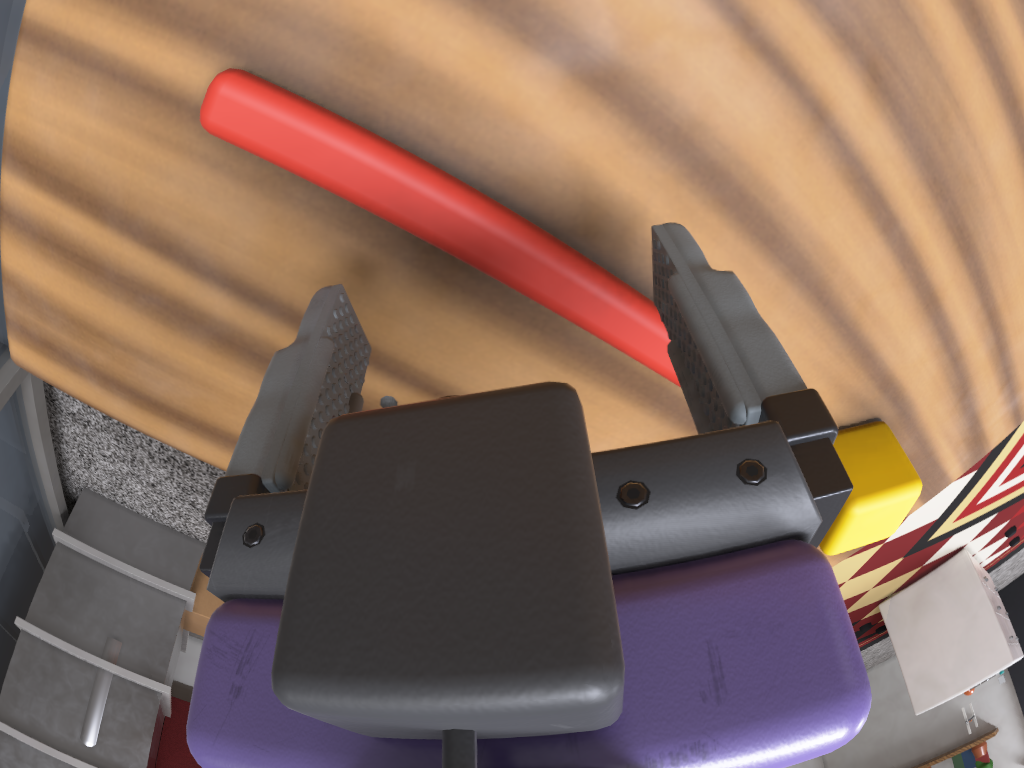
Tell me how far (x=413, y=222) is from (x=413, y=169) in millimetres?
18

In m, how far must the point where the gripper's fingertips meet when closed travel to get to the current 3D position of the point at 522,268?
0.026

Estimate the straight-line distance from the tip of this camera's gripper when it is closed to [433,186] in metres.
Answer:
0.042

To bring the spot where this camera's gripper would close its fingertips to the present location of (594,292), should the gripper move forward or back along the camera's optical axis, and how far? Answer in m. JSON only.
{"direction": "forward", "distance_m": 0.030}

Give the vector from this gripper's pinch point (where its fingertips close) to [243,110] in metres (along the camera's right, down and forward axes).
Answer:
(-0.083, -0.059, -0.024)

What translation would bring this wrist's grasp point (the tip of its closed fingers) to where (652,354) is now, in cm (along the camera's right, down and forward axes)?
(6.2, 1.7, 5.0)

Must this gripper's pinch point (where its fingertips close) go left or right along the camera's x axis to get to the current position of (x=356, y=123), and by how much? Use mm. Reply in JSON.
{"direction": "left", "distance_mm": 50}

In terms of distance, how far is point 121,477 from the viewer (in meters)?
1.518

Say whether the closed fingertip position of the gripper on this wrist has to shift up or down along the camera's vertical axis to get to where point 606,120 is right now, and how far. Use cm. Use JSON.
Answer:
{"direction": "up", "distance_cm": 6.2}

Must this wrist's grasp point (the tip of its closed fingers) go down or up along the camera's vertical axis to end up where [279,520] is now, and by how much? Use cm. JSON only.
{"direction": "down", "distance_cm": 5.2}

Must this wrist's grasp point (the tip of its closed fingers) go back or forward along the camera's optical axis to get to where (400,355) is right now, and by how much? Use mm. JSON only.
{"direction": "forward", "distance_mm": 69}

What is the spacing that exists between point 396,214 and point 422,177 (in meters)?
0.016

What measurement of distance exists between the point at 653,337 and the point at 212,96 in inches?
7.34

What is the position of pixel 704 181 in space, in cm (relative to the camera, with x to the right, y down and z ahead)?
(7.3, -7.7, 17.3)

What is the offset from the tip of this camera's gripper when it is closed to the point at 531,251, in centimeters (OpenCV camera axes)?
(1.0, -1.7, 1.8)

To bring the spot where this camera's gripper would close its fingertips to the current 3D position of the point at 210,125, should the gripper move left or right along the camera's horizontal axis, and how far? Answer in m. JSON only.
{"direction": "left", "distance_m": 0.097}

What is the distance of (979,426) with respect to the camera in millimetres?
283

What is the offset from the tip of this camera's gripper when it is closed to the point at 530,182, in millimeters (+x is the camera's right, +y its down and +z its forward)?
(10, -43, 18)

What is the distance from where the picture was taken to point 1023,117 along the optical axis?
0.433ft

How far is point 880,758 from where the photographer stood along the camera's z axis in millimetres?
3944
